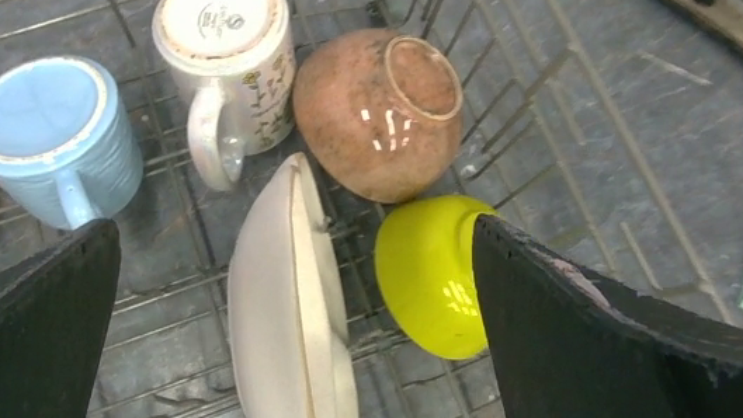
Would an arrow drawn from the gripper pointing away from the light-blue mug at pixel column 49, row 142 aim to the right or left?
[A] right
[B] left
[A] right
Of the two ends of the x-interval covering the light-blue mug at pixel column 49, row 142 and the white patterned mug at pixel column 219, row 23, which, left or right, is set by the light-blue mug at pixel column 49, row 142?
[A] left
[B] right
[A] left
